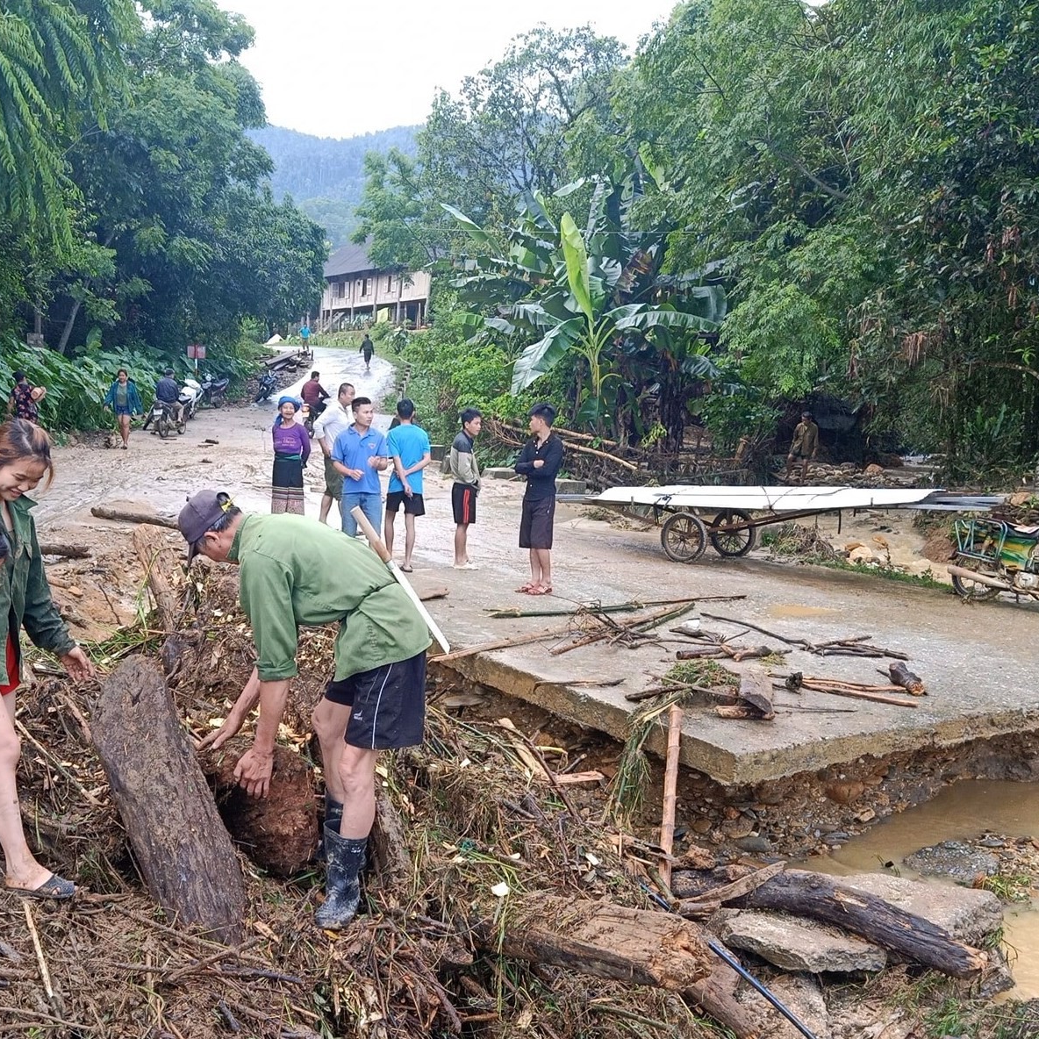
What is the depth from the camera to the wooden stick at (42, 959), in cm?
294.9
